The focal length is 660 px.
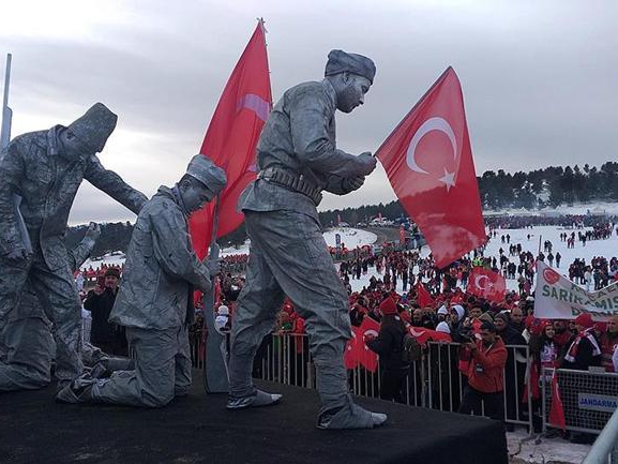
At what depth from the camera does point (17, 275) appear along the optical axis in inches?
184

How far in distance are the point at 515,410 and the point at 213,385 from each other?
161 inches

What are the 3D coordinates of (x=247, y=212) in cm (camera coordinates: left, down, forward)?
(36, -11, 383)

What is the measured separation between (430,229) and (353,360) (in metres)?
2.20

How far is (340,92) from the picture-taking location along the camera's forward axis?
382 centimetres

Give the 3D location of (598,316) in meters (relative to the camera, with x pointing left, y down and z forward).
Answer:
(-4.06, 1.19, 9.19)

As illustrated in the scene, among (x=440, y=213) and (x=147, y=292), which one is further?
(x=440, y=213)

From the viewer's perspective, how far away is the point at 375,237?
7075 cm

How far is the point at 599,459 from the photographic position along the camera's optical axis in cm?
192

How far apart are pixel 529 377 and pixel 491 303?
717cm

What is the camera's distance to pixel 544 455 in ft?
20.6

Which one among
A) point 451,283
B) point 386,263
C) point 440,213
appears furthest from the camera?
point 386,263

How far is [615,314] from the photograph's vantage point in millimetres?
8519

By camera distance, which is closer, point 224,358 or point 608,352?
point 224,358

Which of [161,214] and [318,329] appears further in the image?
[161,214]

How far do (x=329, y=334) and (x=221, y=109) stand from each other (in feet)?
21.9

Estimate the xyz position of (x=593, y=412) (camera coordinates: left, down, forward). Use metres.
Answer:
(-2.94, 1.86, 6.76)

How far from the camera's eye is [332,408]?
356 cm

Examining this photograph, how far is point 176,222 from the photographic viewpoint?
169 inches

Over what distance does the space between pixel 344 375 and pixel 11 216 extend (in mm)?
2613

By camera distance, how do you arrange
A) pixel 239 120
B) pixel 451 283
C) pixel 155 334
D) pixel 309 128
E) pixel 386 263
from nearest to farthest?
pixel 309 128 → pixel 155 334 → pixel 239 120 → pixel 451 283 → pixel 386 263

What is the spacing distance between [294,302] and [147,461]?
3.76ft

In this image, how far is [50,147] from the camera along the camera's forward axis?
15.4 ft
